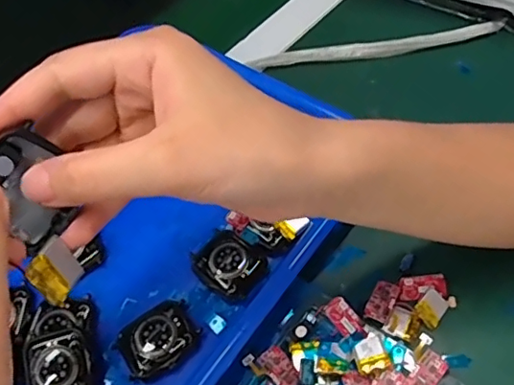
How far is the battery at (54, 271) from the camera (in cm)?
20.3
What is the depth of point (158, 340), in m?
0.322
